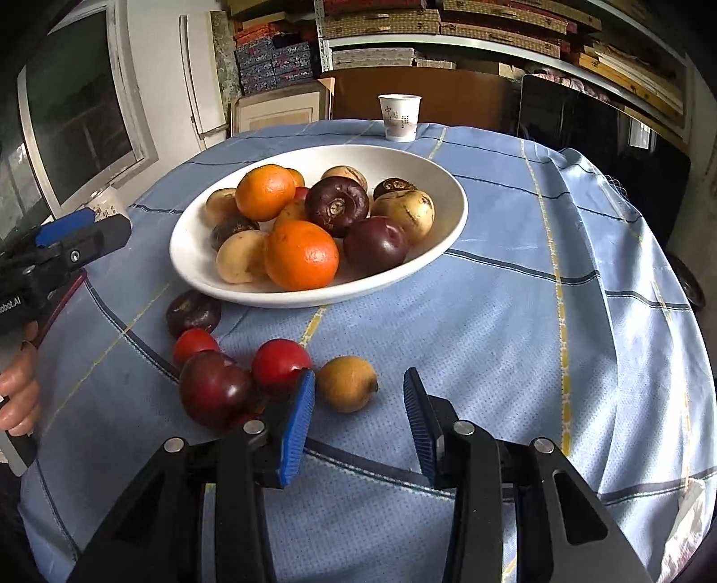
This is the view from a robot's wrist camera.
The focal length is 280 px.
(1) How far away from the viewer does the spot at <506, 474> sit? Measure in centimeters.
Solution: 6.3 centimeters.
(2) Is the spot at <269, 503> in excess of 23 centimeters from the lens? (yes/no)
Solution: No.
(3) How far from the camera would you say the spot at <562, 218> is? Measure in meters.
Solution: 0.232 meters.
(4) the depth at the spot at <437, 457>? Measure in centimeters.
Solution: 7.0 centimeters.
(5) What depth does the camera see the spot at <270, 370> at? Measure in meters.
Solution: 0.122 meters.
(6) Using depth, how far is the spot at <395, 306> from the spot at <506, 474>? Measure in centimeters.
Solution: 12.5 centimeters.
